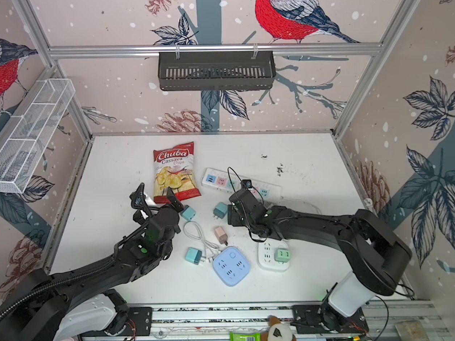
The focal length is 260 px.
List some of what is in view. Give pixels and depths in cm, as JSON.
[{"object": "blue square power socket", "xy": [231, 264], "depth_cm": 82.6}]
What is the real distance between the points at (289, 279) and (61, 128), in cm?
101.3
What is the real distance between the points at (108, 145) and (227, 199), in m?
0.600
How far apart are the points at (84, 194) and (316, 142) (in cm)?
103.5
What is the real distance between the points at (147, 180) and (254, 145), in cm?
49.9
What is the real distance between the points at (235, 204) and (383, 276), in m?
0.364
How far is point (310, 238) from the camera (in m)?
0.560
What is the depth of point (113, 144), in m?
1.195
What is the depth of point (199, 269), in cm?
84.9
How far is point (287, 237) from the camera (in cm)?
62.0
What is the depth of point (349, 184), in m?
1.060
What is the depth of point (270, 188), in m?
1.007
